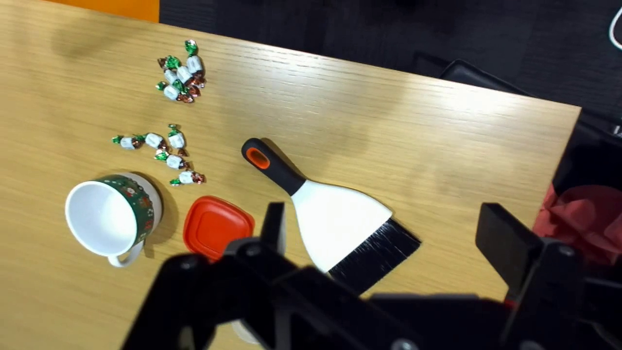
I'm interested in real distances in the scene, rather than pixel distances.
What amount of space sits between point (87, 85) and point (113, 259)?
285mm

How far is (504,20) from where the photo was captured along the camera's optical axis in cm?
112.0

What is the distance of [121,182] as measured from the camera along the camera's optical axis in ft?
1.78

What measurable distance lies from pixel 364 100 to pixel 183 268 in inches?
16.83

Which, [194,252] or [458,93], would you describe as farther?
[194,252]

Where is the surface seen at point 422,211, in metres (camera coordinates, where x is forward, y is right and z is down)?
(0.524, 0.160, 0.051)

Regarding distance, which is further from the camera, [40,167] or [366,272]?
[40,167]

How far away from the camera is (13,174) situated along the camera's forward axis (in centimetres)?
65.5

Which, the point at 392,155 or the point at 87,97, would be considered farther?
the point at 87,97

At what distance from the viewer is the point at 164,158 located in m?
0.57

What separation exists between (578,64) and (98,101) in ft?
4.29

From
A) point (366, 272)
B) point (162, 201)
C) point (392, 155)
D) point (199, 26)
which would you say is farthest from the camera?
point (199, 26)

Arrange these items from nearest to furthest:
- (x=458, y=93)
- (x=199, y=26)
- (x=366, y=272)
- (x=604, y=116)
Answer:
(x=458, y=93), (x=366, y=272), (x=604, y=116), (x=199, y=26)

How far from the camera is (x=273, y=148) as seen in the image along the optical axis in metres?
0.54

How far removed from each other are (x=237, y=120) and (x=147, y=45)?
0.576ft

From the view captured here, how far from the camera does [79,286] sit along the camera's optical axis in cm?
70.0

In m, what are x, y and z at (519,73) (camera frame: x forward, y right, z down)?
(1.151, 0.667, -0.333)

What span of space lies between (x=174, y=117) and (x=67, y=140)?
211mm

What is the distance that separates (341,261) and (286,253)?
0.09 meters

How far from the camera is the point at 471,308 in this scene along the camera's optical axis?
3.62 inches

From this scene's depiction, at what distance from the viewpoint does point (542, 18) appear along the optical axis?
1.10 meters

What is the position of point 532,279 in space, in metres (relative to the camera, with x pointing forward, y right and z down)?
(0.093, 0.057, 0.027)

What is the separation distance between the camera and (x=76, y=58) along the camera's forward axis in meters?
0.57
